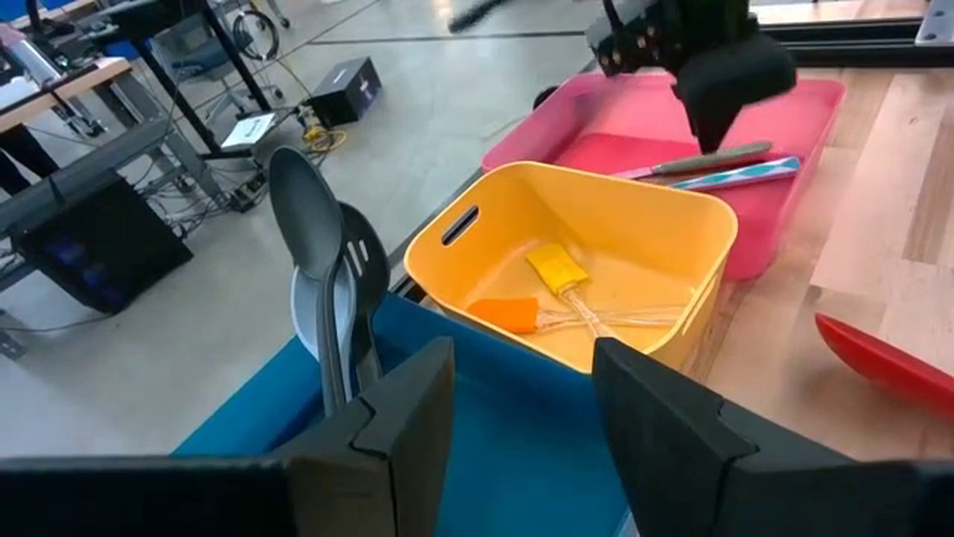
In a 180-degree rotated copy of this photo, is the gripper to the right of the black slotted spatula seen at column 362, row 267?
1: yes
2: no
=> 2
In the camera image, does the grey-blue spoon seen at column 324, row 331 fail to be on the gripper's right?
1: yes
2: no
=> 1
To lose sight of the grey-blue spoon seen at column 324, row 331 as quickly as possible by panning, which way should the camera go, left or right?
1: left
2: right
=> 2
